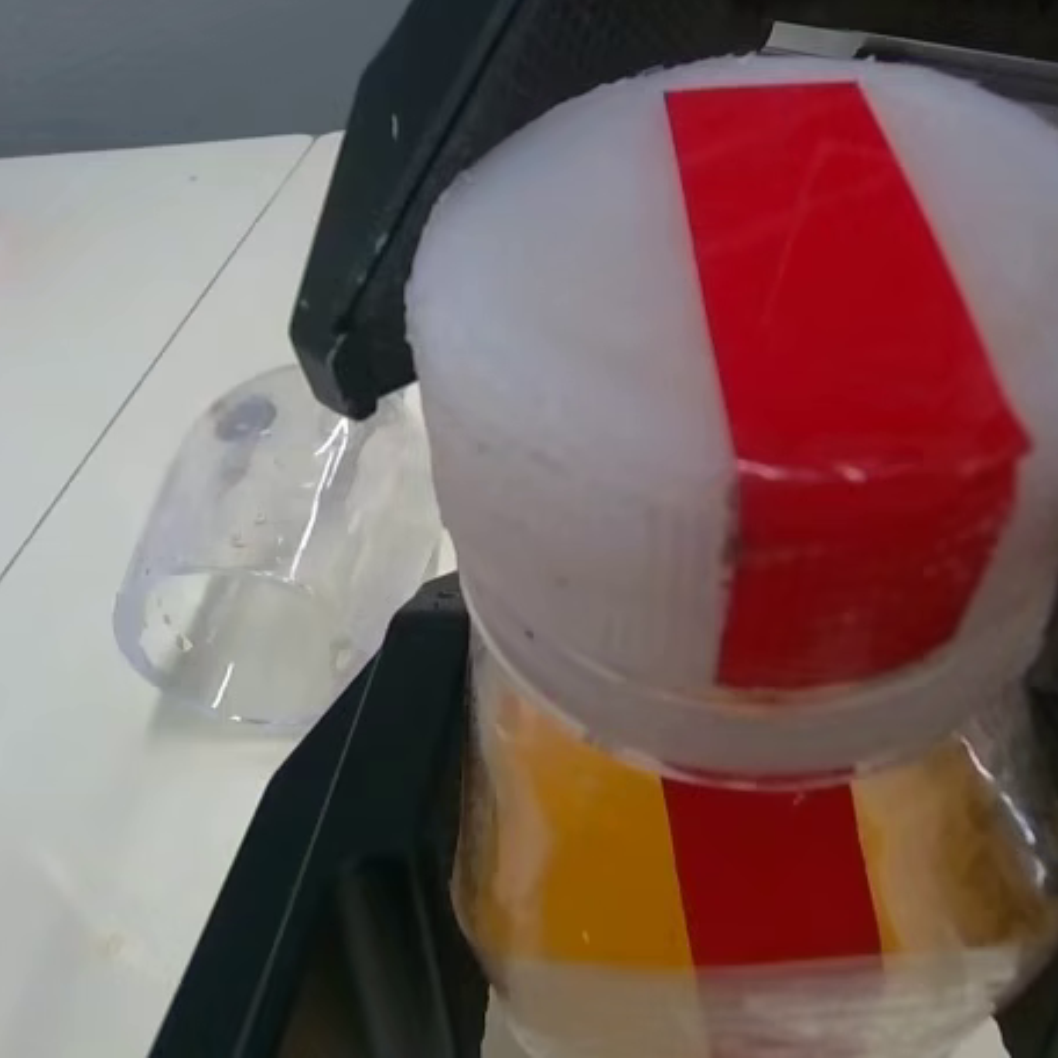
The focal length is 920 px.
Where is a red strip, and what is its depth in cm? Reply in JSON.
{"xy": [773, 882], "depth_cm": 5.9}
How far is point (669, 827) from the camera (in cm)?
6.0
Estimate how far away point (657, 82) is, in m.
0.062
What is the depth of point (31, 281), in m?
0.457
